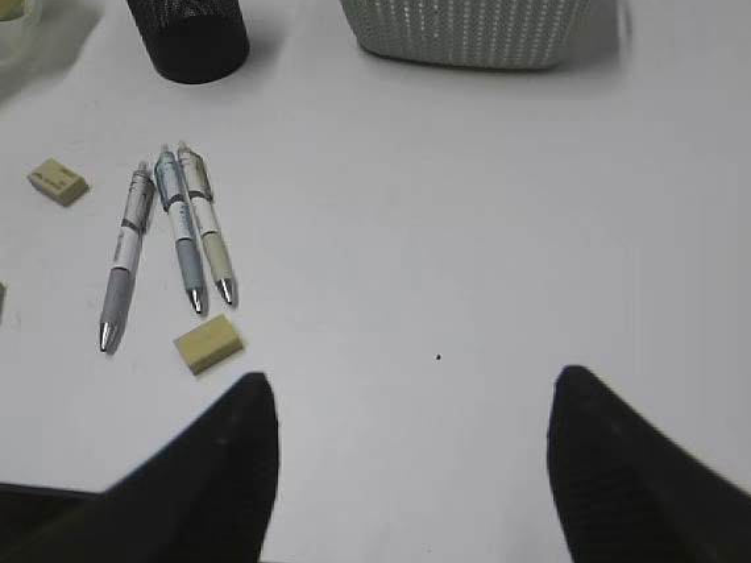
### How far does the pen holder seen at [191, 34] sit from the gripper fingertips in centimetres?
41.5cm.

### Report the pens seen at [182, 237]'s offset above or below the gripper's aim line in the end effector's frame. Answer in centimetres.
Down 6.1cm.

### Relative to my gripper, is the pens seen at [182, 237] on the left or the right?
Left.

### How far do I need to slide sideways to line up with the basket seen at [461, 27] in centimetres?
Right 3.8cm.

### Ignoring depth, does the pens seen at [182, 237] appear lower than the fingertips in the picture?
No.

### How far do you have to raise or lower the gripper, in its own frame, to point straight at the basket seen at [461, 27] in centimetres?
Up 5.1cm.

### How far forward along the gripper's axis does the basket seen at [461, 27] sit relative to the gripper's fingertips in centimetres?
38.4cm.

